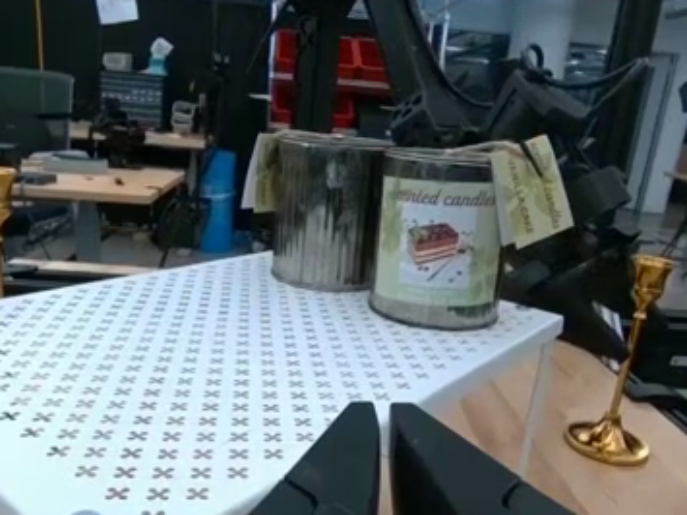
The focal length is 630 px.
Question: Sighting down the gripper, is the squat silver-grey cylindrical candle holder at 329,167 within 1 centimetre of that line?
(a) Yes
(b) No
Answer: (b)

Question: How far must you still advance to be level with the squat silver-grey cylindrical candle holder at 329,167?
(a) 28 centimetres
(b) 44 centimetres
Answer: (a)

